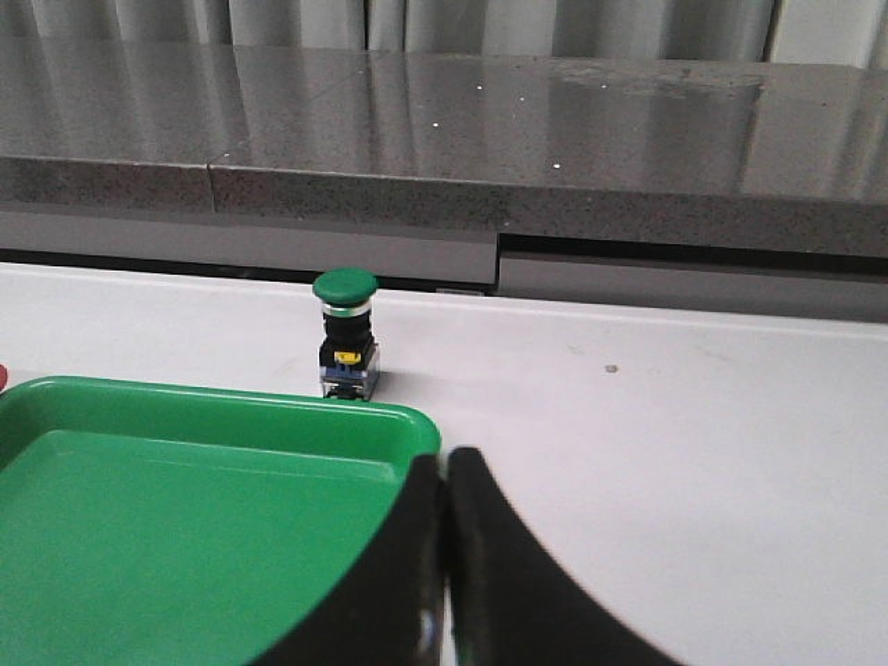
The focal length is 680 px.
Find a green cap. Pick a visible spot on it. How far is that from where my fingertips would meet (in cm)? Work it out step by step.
Where the fingertips would meet: pixel (457, 504), depth ≈ 11.7 cm
Green cap: pixel (340, 287), depth ≈ 39.6 cm
Forward = object depth − fingertip depth = 39.6 − 11.7 = 27.9 cm
Right of the fingertips ≈ -6.1 cm
Down from the fingertips ≈ -4.9 cm
Distance = √(forward² + right² + down²) = √(27.9² + (-6.1)² + (-4.9)²) = 29.0 cm
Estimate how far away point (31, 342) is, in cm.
48.7
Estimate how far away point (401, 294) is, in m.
0.55
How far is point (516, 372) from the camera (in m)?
0.46
